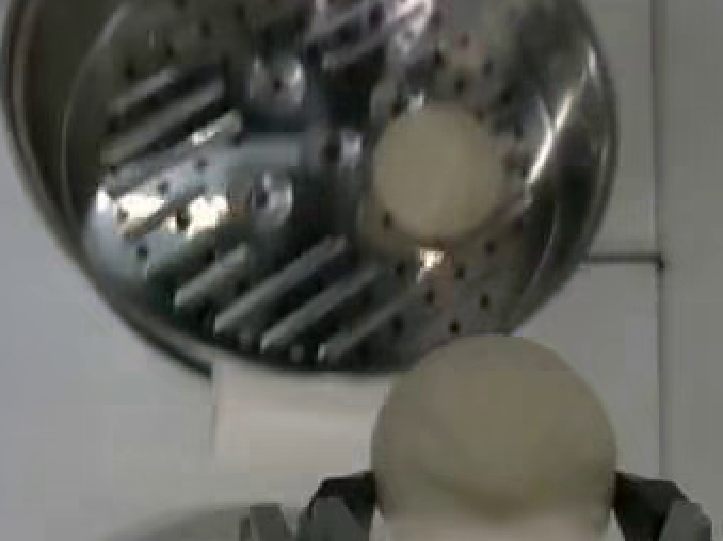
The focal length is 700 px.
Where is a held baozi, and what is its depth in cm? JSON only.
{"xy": [493, 429], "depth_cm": 21.7}
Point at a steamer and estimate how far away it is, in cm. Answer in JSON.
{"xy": [308, 143], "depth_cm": 41.2}
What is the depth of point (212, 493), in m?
0.48
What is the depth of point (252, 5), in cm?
41.7
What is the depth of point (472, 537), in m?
0.21
